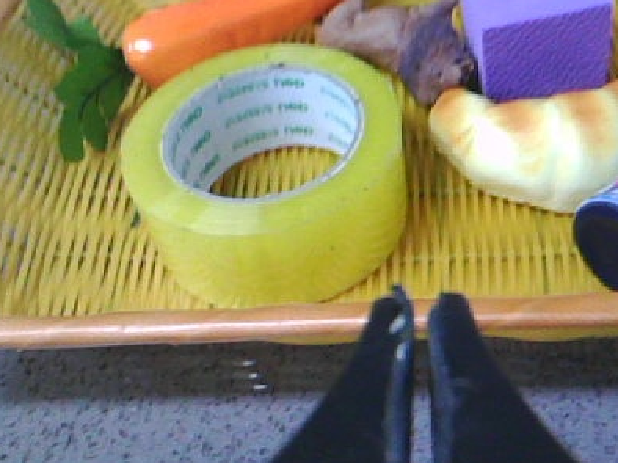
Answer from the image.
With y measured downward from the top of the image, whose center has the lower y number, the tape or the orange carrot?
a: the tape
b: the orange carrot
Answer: b: the orange carrot
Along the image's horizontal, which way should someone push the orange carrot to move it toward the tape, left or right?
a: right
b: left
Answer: a: right
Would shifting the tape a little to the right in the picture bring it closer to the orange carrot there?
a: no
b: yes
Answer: a: no
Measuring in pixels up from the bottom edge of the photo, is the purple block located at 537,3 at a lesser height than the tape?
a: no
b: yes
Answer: a: no
